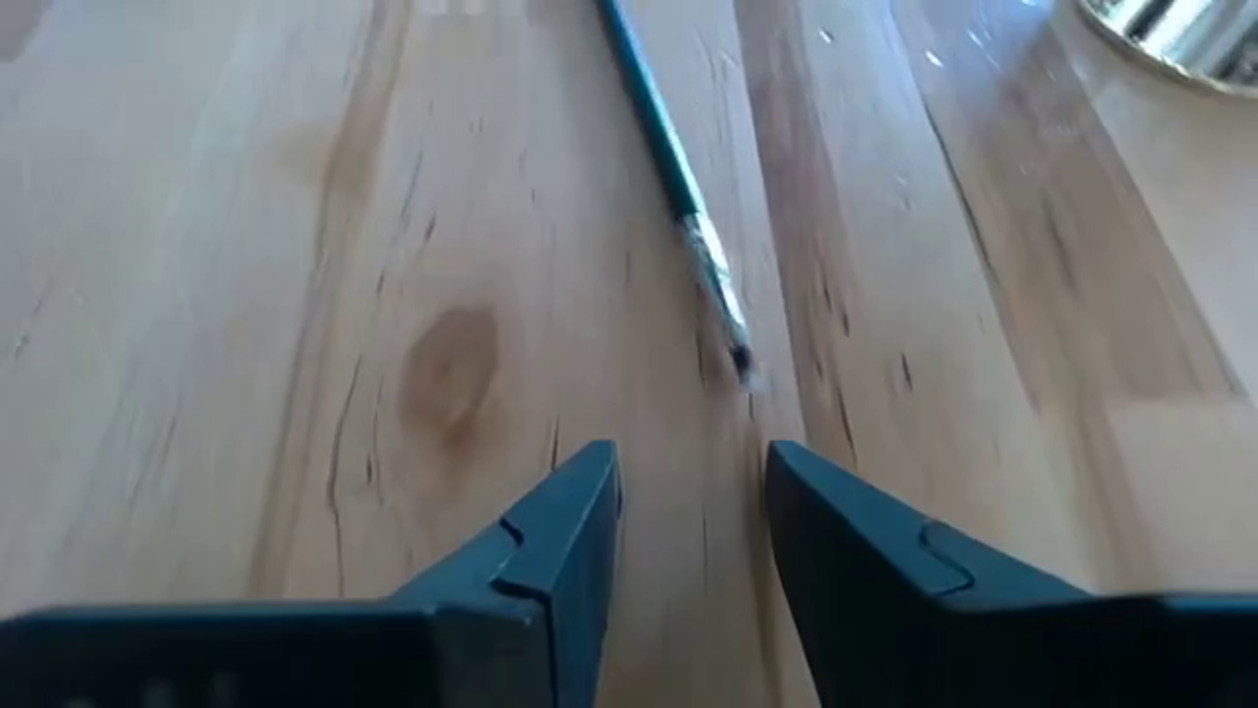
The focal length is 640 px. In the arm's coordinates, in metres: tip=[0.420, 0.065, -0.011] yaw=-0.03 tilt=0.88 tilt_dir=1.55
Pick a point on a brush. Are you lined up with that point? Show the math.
Brush: at (673, 187)
Where the gripper would land if lowered vertically: (700, 465)
Error right in the picture ≈ -0.005 m
Error up in the picture ≈ 0.052 m
Picture right, in the arm's axes = (cos(yaw), sin(yaw)) = (cos(-0.03), sin(-0.03)) = (1.000, -0.030)
Picture up, in the arm's axes = (-sin(yaw), cos(yaw)) = (0.030, 1.000)
Move = error right × picture right + error up × picture up = -0.005 × (1.000, -0.030) + 0.052 × (0.030, 1.000) = (-0.003, 0.052) m
New position = tip + move = (0.420, 0.065) + (-0.003, 0.052) = (0.417, 0.117) m
Distance to move = √((-0.003)² + 0.052²) = 0.052 m
Lined up (within 0.02 m)? 0.052 ≥ 0.02, so no
